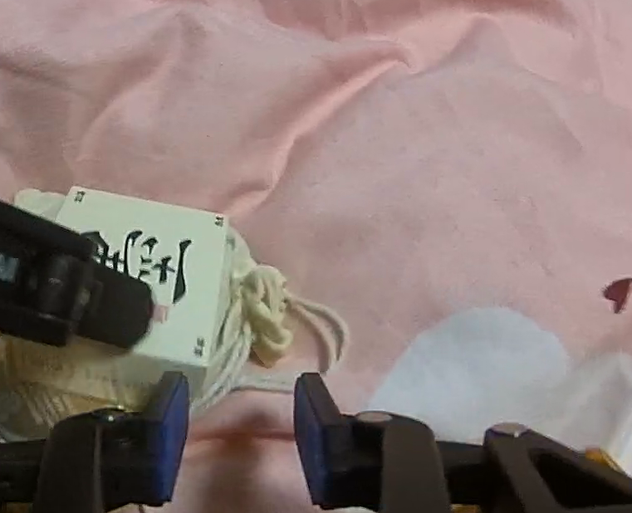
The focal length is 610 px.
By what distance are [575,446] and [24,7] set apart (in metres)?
0.237

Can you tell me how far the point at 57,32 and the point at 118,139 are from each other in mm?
43

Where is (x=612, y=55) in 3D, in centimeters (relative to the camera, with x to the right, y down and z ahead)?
(17.1, -11.1, 31.2)

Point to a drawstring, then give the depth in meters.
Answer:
(279, 320), 0.194 meters

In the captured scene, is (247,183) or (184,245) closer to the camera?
(184,245)

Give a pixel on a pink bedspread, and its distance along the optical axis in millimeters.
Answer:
[254,30], 227 millimeters

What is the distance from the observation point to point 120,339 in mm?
155

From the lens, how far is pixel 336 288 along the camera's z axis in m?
0.208

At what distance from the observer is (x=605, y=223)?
0.703 feet

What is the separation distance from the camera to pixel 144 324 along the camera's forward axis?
0.161 meters

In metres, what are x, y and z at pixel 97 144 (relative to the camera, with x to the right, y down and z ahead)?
(-0.075, -0.039, 0.205)

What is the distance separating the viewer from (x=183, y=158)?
21.5 centimetres

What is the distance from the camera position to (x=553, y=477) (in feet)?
0.273

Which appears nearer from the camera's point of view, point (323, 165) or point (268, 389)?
point (268, 389)

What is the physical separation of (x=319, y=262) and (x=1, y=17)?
5.32 inches

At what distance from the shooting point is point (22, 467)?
0.260 ft

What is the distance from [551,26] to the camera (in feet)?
0.922

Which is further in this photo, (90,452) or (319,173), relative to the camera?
(319,173)

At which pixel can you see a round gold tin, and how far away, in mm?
(22,387), 166 mm
